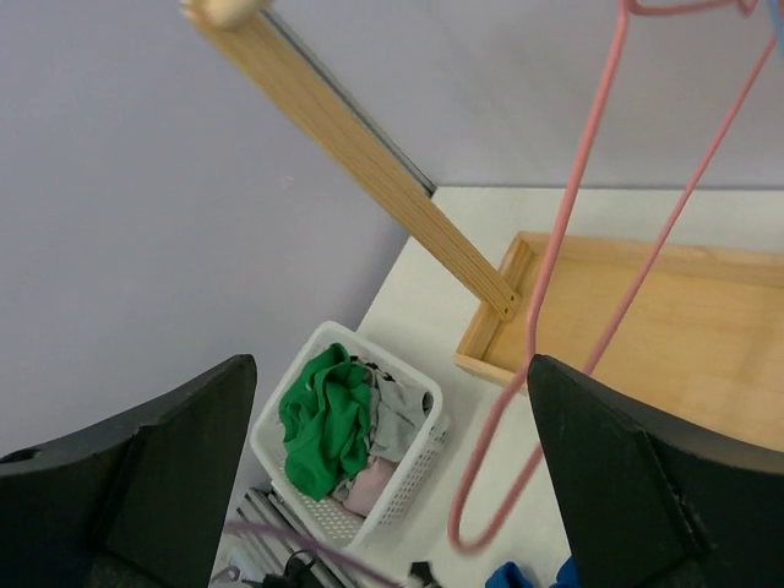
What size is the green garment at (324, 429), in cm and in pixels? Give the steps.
True size: about 21.3 cm
Edge pixels: (324, 352), (324, 496)
Size in pixels = 496 - 352 = 144 px
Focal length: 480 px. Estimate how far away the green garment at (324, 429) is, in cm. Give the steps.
Depth = focal length * true size / size in pixels = 480 * 21.3 / 144 = 71.0 cm
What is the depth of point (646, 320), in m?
0.613
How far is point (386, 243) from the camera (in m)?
1.050
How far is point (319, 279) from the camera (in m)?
0.960
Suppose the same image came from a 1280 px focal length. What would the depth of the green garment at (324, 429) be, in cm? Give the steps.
Depth = focal length * true size / size in pixels = 1280 * 21.3 / 144 = 189.3 cm
